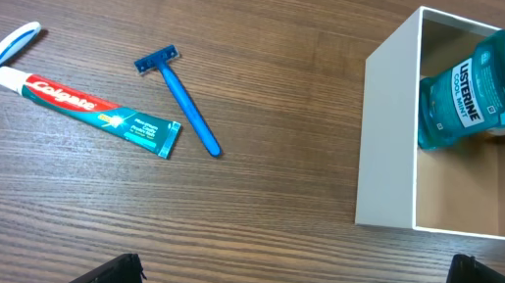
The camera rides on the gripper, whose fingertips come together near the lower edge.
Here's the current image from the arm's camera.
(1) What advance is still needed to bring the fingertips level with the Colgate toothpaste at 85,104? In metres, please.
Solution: 0.190 m
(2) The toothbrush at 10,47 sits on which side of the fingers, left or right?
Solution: left
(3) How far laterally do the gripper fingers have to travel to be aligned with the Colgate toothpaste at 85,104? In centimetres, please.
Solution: left by 18.0 cm
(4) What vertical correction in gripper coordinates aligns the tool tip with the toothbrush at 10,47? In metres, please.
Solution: up by 0.038 m
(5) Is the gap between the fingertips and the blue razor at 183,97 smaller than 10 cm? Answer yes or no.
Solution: no
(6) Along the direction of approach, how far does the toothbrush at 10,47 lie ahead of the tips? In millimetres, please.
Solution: 211 mm
